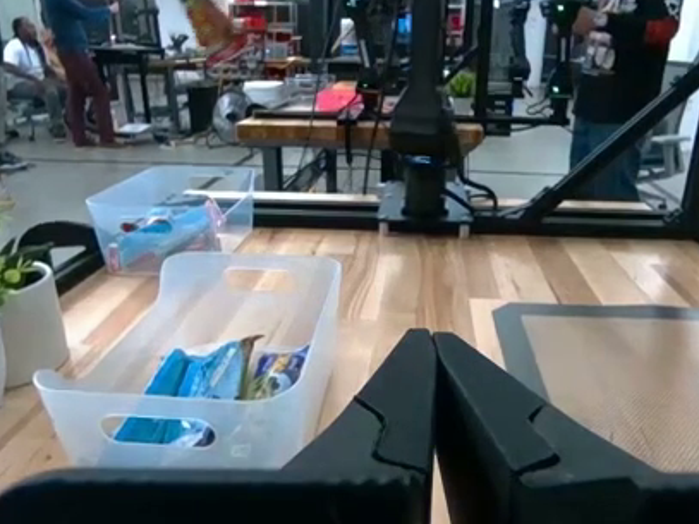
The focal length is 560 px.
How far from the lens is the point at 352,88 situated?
2.059m

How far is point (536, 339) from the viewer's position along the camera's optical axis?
1.563 ft

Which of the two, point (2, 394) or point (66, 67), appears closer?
point (2, 394)

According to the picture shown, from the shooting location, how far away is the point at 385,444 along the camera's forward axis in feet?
0.204

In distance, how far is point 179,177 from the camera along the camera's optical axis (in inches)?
30.06

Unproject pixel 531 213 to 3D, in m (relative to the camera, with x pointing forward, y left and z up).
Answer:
(0.728, -0.244, 0.064)

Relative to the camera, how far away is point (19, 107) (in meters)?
4.656

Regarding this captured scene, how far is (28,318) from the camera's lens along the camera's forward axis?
41.9 centimetres

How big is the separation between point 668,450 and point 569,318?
0.601 ft

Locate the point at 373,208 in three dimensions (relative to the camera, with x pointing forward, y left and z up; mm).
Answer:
(789, -35, 75)

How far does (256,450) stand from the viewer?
283 millimetres

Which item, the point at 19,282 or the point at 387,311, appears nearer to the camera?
the point at 19,282

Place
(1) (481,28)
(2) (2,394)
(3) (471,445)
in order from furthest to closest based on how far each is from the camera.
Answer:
(1) (481,28), (2) (2,394), (3) (471,445)

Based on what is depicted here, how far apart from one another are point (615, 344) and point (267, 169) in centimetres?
151.2

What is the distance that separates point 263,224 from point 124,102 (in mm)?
4456

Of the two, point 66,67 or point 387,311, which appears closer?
point 387,311

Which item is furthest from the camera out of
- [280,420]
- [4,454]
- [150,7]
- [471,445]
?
[150,7]

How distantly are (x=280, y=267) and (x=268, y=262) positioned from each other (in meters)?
0.010

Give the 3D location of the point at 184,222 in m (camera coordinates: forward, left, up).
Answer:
(0.632, 0.182, 0.044)

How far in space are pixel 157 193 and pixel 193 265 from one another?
31.0cm

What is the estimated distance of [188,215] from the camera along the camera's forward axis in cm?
63.8

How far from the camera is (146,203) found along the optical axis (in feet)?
2.284

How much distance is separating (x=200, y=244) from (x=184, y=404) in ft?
1.279
